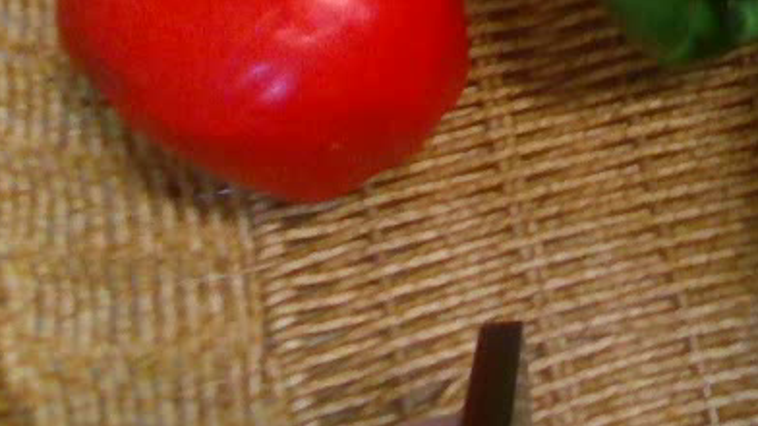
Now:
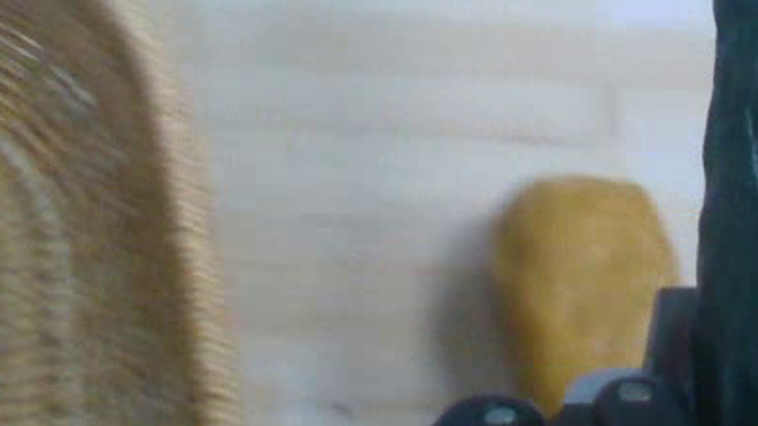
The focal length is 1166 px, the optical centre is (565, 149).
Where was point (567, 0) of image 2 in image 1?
out of view
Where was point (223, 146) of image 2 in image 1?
out of view
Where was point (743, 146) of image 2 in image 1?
moved
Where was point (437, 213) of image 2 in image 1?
out of view
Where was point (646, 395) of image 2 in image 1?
on the gripper
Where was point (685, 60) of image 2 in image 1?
out of view
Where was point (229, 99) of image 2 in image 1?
out of view
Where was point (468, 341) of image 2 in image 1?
out of view
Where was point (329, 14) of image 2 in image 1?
out of view
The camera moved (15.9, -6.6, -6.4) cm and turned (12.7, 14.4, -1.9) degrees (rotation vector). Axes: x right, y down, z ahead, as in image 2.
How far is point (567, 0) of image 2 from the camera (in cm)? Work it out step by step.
Same point in image 1: out of view, so can't triangulate
Estimated depth ≈ 42.5 cm
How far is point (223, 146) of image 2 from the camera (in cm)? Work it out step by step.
Same point in image 1: out of view, so can't triangulate
Estimated depth ≈ 38.5 cm
